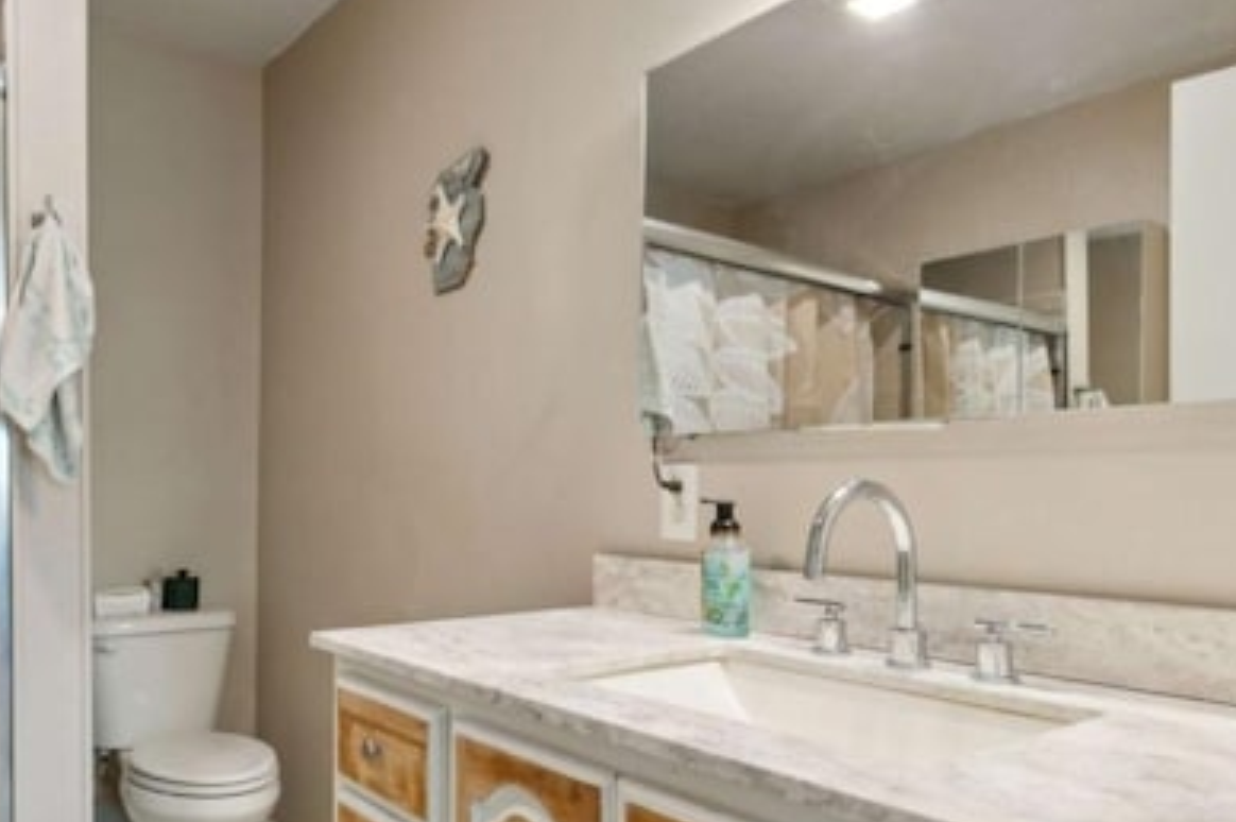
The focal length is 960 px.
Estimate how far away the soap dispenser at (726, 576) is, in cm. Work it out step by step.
Edges: (726, 499), (726, 636)
True size ≈ 20.1 cm
Size in pixels = 636 - 499 = 137 px
Depth = focal length × true size / size in pixels = 960 × 20.1 / 137 = 140.8 cm
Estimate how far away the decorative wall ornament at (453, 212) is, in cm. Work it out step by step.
Edges: (463, 153), (448, 294)
True size ≈ 31.5 cm
Size in pixels = √((463 - 448)² + (294 - 153)²) = 142 px
Depth = focal length × true size / size in pixels = 960 × 31.5 / 142 = 213.0 cm
